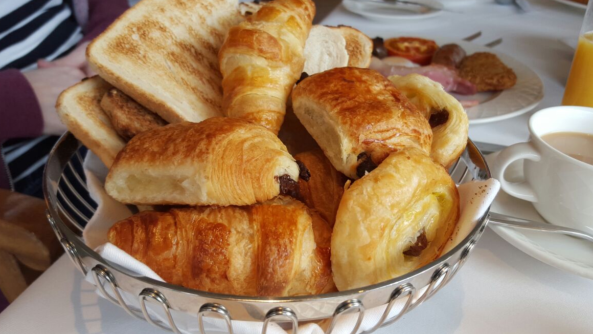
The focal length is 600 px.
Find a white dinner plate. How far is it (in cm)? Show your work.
Position in the image: (501, 98)
Edge pixels: (368, 34), (535, 106)
Size in the image = √((535 − 368)² + (106 − 34)²) = 182 px
Actual size ≈ 17.4 cm
Distance from the camera = focal length × actual size / size in the image = 600 × 17.4 / 182 = 57.4 cm
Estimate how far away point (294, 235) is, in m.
0.32
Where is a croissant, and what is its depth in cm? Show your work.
Position in the image: (232, 248)
Edge pixels: (108, 238), (328, 254)
Size in the image = √((328 − 108)² + (254 − 238)²) = 221 px
Actual size ≈ 12.0 cm
Distance from the camera = focal length × actual size / size in the image = 600 × 12.0 / 221 = 32.6 cm
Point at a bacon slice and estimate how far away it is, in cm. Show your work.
Position in the image: (429, 72)
Edge pixels: (370, 62), (475, 85)
Size in the image = √((475 − 370)² + (85 − 62)²) = 107 px
Actual size ≈ 10.6 cm
Distance from the camera = focal length × actual size / size in the image = 600 × 10.6 / 107 = 59.4 cm
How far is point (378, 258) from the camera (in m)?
0.31
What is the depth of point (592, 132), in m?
0.42
